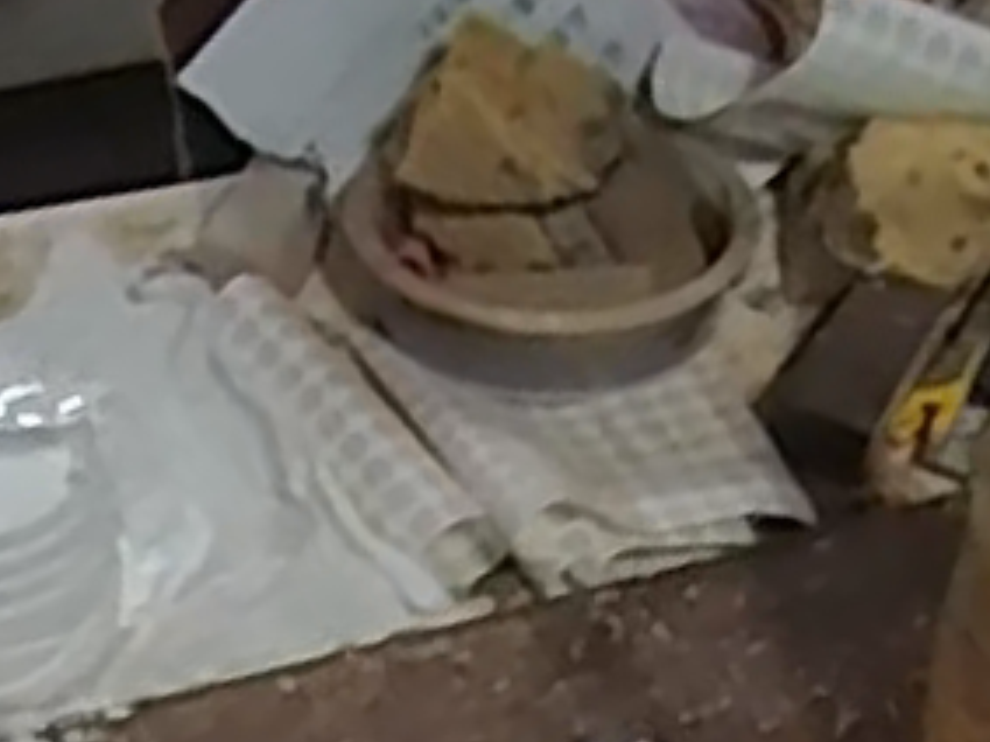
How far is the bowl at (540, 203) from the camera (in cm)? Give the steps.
Edge pixels: (381, 123), (705, 337)
True size ≈ 12.2 cm
Size in pixels = sqrt((705 - 381)^2 + (337 - 123)^2) = 388 px
Focal length ≈ 2210 px
Depth = focal length * true size / size in pixels = 2210 * 12.2 / 388 = 69.5 cm
